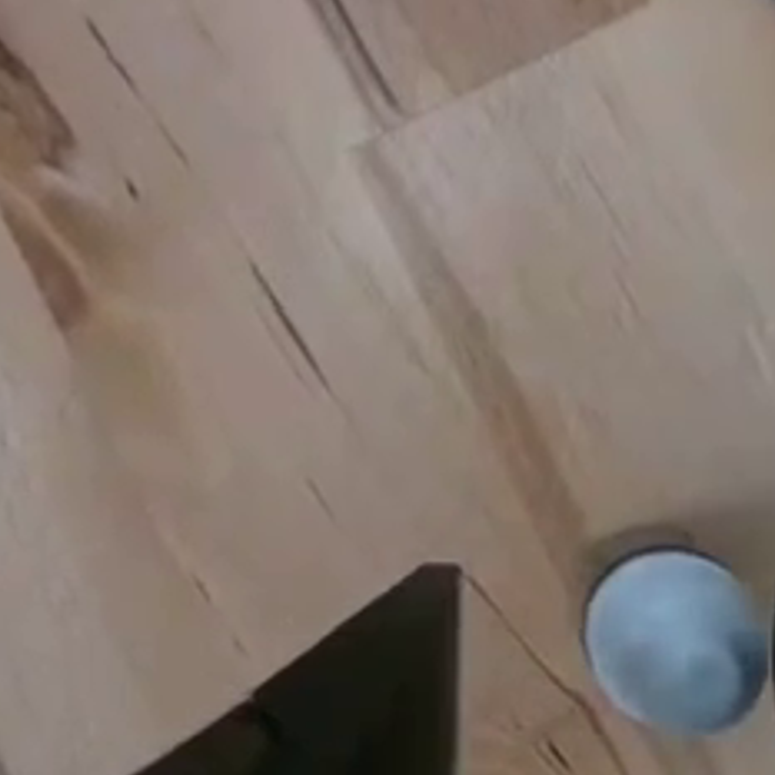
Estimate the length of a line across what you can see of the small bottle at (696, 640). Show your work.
Real span ≈ 1.9 cm
Endpoints: (583, 640), (770, 640)
Span in pixels = 770 - 583 = 187 px
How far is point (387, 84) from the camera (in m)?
0.139
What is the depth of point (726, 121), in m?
0.139
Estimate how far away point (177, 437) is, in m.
0.138
